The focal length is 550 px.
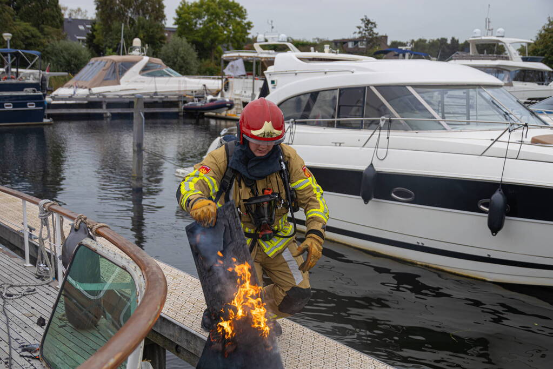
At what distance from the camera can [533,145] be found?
7027mm

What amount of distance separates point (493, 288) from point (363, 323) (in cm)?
209

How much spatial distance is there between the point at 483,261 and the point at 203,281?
4.81 m

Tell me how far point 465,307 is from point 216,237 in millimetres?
4390

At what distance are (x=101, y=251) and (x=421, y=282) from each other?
211 inches

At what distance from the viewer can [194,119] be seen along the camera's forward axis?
100ft

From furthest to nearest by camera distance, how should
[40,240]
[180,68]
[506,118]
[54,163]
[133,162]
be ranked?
1. [180,68]
2. [54,163]
3. [133,162]
4. [506,118]
5. [40,240]

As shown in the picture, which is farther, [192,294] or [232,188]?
[192,294]

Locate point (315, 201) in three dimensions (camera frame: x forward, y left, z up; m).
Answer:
(3.97, -0.28, -0.12)

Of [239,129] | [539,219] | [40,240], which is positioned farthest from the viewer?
[539,219]

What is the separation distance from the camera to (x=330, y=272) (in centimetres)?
794

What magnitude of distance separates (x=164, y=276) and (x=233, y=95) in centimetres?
2938

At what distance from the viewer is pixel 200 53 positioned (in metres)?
66.8

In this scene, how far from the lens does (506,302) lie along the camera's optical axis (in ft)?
22.7

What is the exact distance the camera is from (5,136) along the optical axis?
21109mm

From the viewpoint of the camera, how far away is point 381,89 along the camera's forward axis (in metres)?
8.48

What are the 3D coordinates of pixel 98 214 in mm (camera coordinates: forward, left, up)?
(10641, 3416, -581)

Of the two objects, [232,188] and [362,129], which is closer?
[232,188]

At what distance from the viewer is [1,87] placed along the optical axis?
23.1m

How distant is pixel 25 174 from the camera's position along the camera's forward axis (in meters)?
14.1

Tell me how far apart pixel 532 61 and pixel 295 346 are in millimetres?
24707

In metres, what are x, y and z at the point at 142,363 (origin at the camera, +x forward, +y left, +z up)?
(3.14, 0.76, -1.02)

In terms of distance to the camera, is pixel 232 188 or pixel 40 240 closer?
pixel 232 188
